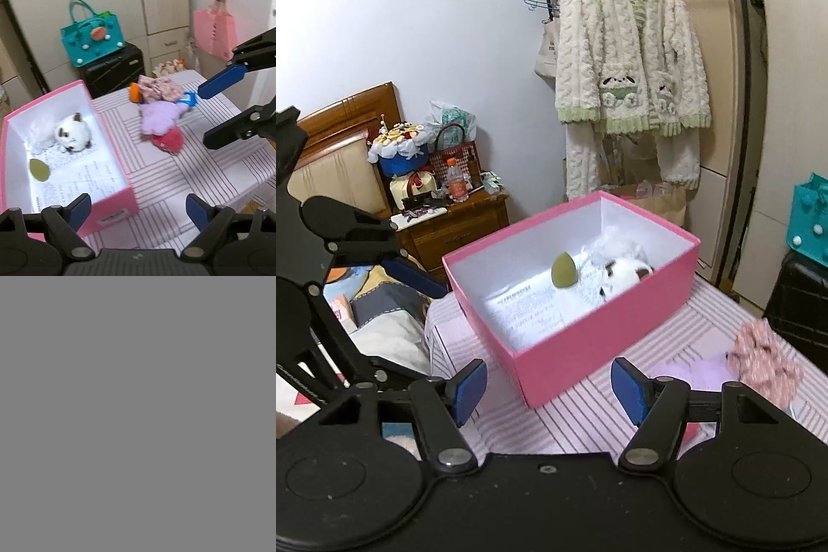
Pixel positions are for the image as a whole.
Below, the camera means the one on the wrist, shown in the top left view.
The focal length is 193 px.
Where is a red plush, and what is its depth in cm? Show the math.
Position in the image: (167, 141)
Edge pixels: (165, 133), (173, 154)
Apparent size = √((173 − 165)² + (154 − 133)²) = 22 px
Real size ≈ 4.5 cm
Distance = focal length × real size / apparent size = 193 × 4.5 / 22 = 39.5 cm
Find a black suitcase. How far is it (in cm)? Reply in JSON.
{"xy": [114, 68], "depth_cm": 93.2}
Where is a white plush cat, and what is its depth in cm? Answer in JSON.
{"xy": [73, 133], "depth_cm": 36.3}
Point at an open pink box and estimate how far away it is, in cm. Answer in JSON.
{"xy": [108, 211], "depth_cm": 25.9}
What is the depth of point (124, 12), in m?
0.901
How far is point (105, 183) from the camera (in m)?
0.358
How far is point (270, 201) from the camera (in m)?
0.389
